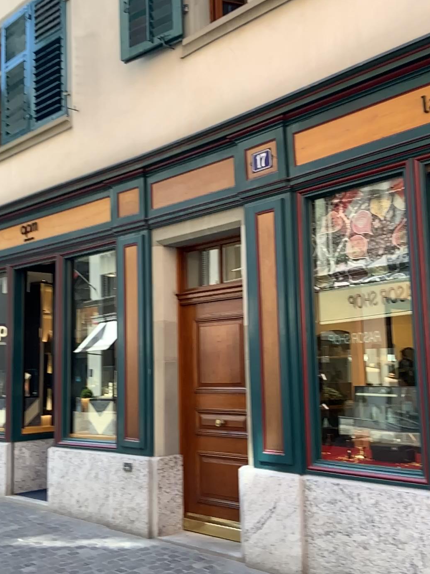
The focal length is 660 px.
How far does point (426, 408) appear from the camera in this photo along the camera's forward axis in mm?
4146

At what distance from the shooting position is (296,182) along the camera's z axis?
496cm

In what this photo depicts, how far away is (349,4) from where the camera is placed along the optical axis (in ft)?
15.4

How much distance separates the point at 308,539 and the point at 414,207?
2405 mm

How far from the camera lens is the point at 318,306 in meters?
4.97

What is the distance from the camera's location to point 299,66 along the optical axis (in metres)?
4.95

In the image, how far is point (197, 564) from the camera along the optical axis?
4.98 metres

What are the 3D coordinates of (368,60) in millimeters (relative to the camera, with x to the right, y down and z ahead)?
(1042, -1539, 4516)

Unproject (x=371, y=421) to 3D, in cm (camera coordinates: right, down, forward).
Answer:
(114, 98, 482)

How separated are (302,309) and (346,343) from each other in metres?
0.41

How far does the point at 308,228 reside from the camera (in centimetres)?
499

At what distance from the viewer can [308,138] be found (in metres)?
4.88

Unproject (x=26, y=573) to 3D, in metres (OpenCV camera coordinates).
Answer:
(-1.36, 2.07, 4.79)

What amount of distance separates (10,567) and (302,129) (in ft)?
12.8

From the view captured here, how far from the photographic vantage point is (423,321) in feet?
13.8
